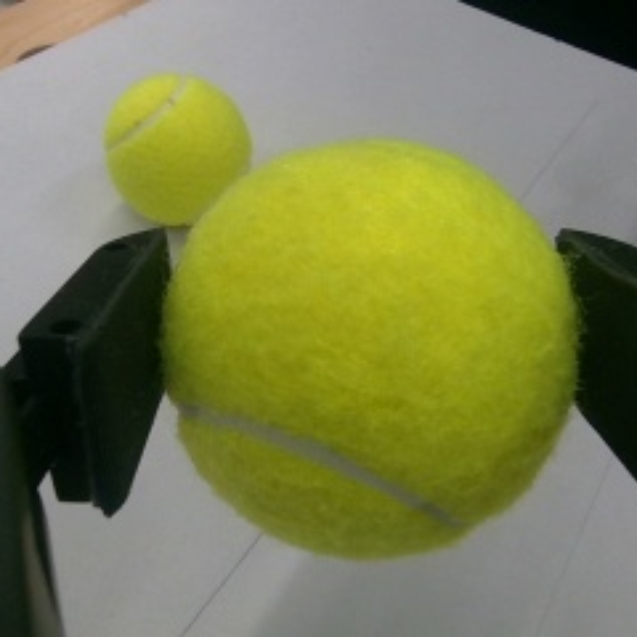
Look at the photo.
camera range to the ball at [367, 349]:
8.0 cm
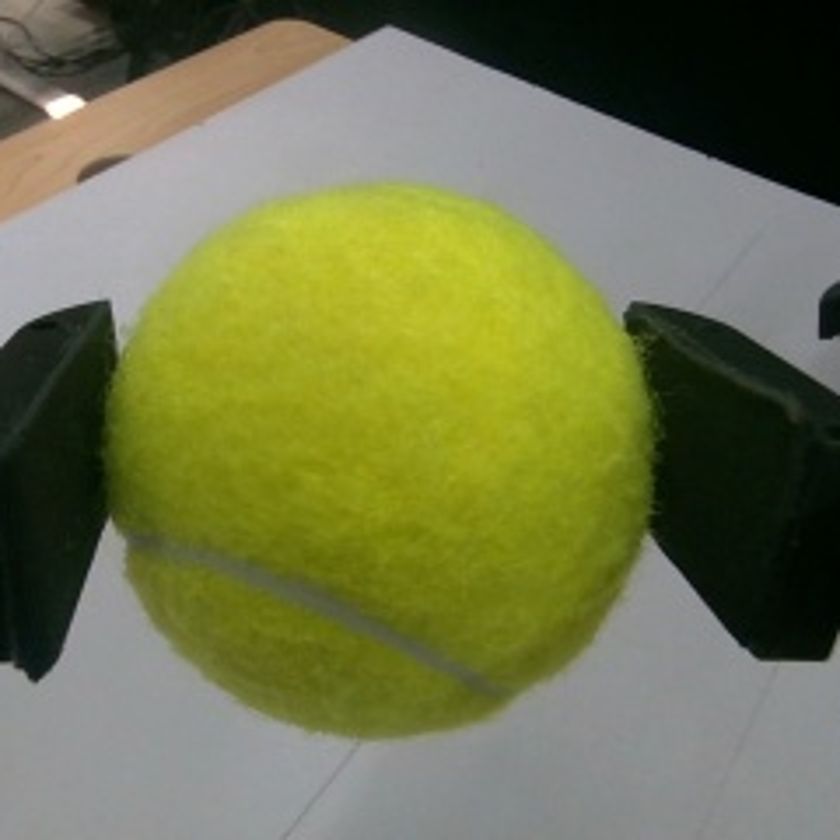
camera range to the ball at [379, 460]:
8.0 cm
